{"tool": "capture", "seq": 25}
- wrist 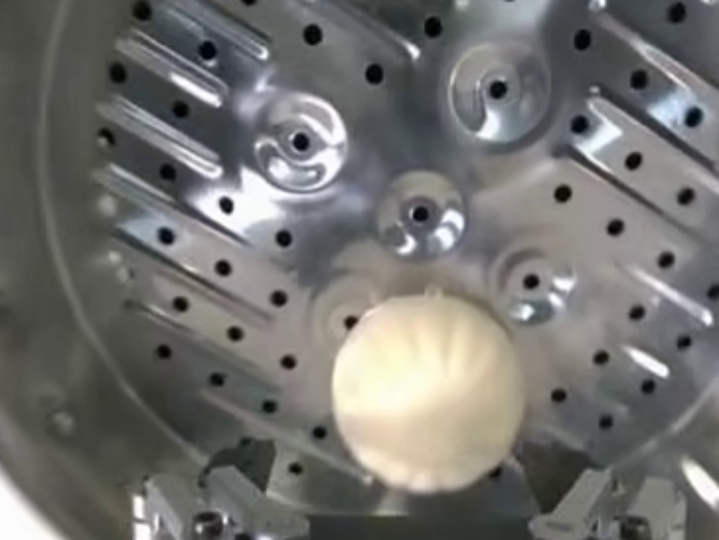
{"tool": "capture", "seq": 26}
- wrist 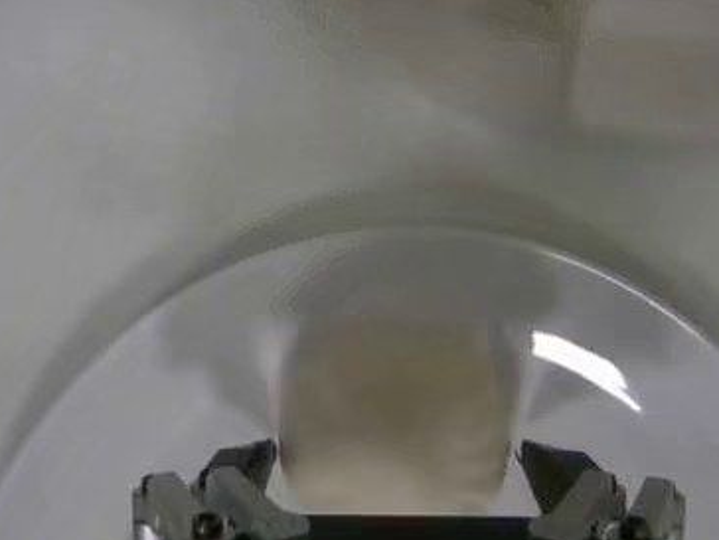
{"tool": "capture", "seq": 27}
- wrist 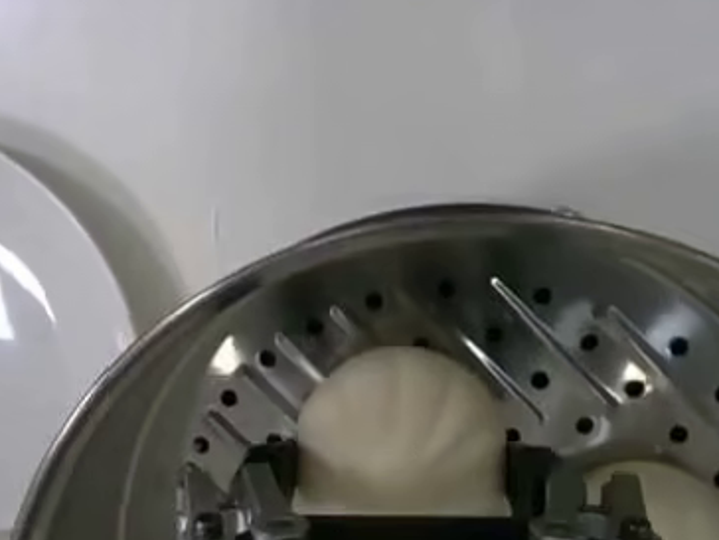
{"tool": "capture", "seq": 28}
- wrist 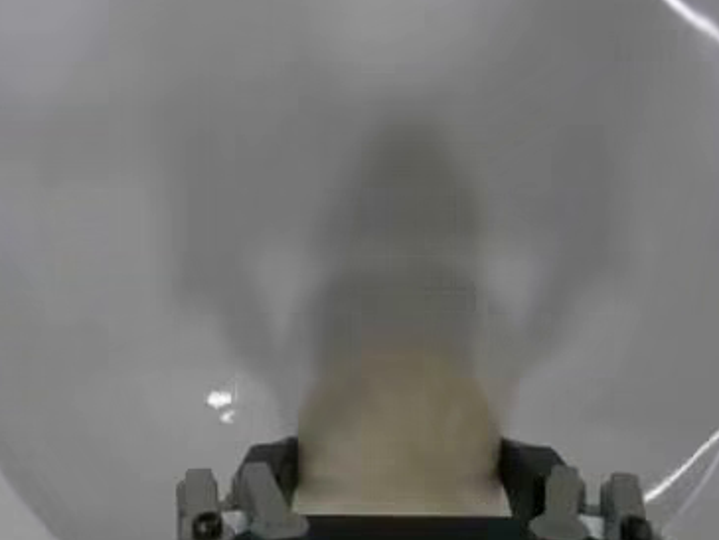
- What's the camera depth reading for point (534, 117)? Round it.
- 0.25m
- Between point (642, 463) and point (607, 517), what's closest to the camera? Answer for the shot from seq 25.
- point (607, 517)
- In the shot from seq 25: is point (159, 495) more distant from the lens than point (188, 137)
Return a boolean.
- false
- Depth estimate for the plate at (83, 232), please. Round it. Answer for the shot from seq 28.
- 0.24m
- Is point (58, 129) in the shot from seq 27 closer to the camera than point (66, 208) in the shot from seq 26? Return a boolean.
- false
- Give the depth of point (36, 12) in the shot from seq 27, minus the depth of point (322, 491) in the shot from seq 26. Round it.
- 0.15m
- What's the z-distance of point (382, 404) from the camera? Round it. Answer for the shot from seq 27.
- 0.22m
